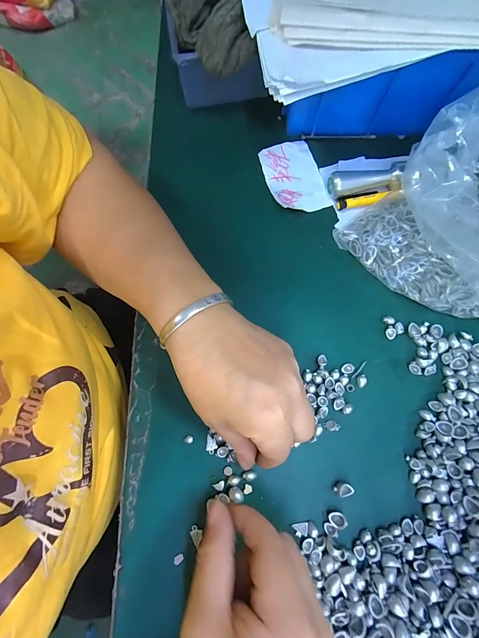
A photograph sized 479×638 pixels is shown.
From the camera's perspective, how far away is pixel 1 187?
0.153 metres

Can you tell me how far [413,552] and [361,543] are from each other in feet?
0.112

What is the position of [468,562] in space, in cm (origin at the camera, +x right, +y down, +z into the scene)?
(15.4, 16.4, 20.5)

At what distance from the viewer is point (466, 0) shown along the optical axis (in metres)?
0.195

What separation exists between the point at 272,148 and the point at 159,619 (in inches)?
15.15

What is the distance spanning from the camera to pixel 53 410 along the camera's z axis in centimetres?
17.5

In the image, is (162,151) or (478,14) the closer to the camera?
(478,14)

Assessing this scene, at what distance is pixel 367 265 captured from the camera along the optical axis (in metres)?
0.266

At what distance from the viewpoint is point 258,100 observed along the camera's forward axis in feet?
1.024

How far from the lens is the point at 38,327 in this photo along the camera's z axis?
0.168 metres

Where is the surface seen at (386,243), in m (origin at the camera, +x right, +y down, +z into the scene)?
(0.124, -0.063, 0.258)

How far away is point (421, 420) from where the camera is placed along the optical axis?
24.0 cm

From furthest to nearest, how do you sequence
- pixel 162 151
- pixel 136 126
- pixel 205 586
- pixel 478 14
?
pixel 136 126, pixel 162 151, pixel 478 14, pixel 205 586

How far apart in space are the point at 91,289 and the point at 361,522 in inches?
15.93

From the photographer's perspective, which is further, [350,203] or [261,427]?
[350,203]

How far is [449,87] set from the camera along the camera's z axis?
25.1 cm

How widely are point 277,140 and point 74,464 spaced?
315mm

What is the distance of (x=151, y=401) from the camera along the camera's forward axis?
24.3 cm

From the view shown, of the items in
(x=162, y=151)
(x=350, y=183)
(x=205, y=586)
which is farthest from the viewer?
(x=162, y=151)

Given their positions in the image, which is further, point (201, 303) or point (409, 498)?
point (409, 498)

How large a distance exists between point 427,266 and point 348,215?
8.1cm

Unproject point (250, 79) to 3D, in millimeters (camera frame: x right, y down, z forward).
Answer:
(10, -212, 270)

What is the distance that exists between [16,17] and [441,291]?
2223 millimetres
